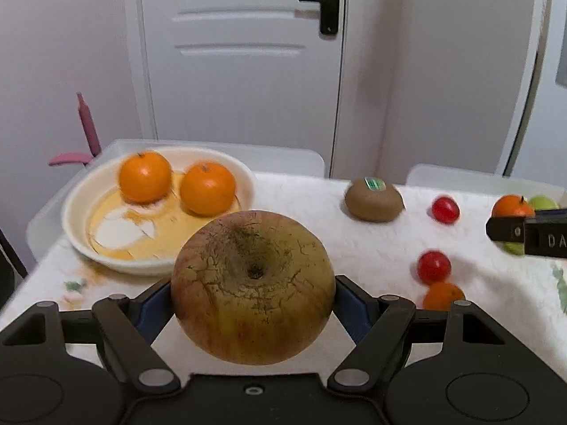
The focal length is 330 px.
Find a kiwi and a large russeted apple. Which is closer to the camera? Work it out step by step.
Kiwi: at (370, 198), depth ≈ 31.2 cm
Large russeted apple: at (252, 285), depth ≈ 11.8 cm
Compare the depths: 11.8 < 31.2
Closer to the camera: large russeted apple
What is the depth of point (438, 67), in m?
0.625
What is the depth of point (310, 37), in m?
1.024
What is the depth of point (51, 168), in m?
0.818
